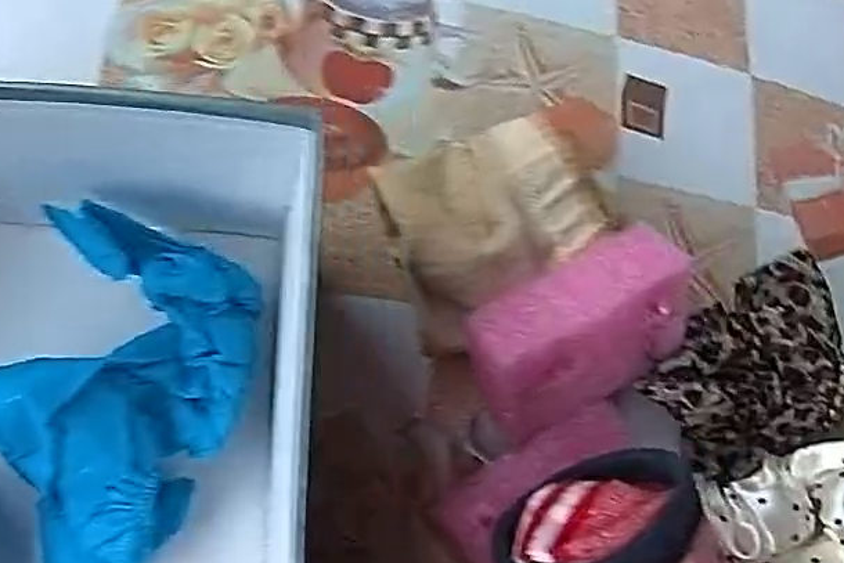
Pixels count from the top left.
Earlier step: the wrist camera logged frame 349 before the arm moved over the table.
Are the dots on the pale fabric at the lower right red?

No, the dots are black.

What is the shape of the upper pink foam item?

It is a rectangular block.

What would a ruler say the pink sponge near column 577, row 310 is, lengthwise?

~7.4 centimetres

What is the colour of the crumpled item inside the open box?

Bright blue

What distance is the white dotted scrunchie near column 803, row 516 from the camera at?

~25.7 centimetres

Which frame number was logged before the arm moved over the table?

Frame 349

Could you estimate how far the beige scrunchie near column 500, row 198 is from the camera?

~25.5 centimetres

